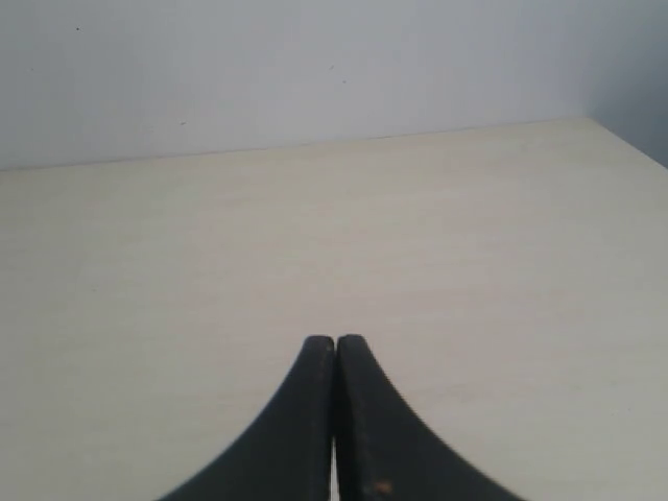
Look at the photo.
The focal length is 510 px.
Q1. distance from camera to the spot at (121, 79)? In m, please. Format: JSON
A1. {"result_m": 0.619}

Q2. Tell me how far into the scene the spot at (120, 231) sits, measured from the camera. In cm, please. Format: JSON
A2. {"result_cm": 51.3}

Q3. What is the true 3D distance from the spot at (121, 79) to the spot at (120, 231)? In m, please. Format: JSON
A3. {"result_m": 0.213}

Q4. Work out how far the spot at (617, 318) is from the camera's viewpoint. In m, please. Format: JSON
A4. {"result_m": 0.380}

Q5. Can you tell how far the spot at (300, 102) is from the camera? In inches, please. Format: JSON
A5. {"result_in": 25.5}

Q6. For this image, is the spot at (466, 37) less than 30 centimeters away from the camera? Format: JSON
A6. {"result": false}

